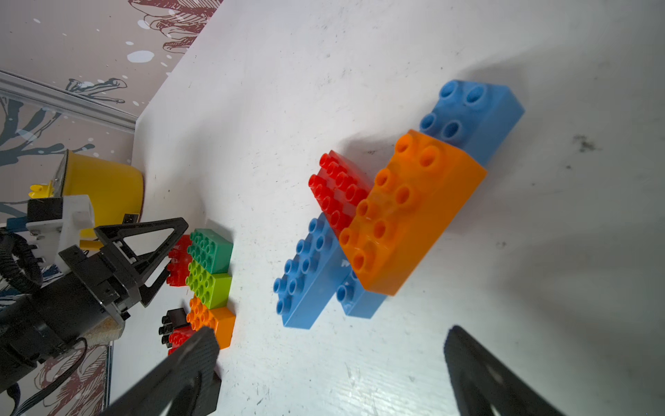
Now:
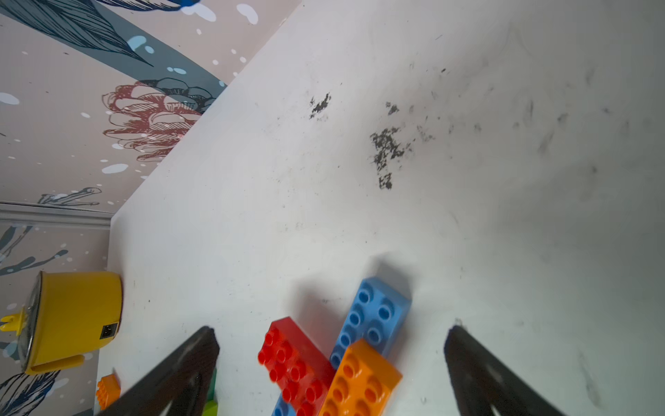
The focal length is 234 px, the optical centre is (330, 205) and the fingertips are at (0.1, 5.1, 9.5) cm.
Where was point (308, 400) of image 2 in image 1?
[346, 211]
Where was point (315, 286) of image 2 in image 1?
[359, 138]
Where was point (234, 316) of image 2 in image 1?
[257, 189]
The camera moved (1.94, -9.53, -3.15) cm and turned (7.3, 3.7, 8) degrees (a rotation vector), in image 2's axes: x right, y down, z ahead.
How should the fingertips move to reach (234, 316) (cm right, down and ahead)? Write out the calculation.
In image 1: (257, 189)
Lens distortion: small, but non-square pixels can throw off triangulation
Depth by eye ≈ 27.7 cm
Right of the camera ≈ -11.4 cm
Down from the camera ≈ 12.3 cm
Offset = (right, down, depth) − fingertips = (-11.4, 12.3, 27.7) − (0.1, 5.1, 9.5) = (-11.5, 7.2, 18.2) cm
Would the fingertips close on that exact spot? no
